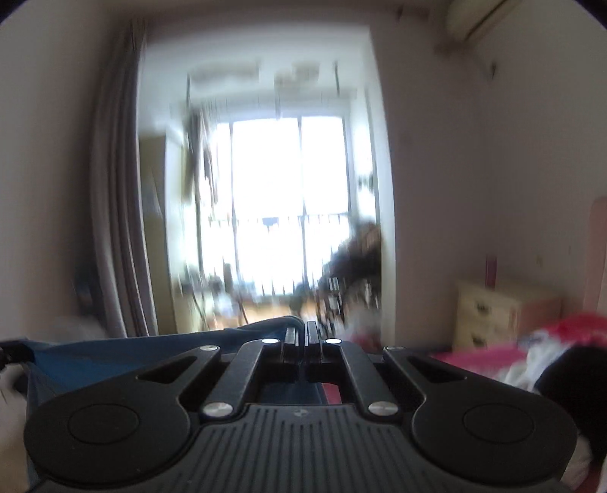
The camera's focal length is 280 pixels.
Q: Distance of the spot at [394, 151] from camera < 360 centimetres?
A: yep
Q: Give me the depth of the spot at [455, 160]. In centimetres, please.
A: 164.6 centimetres
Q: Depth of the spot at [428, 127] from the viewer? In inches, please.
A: 64.1 inches
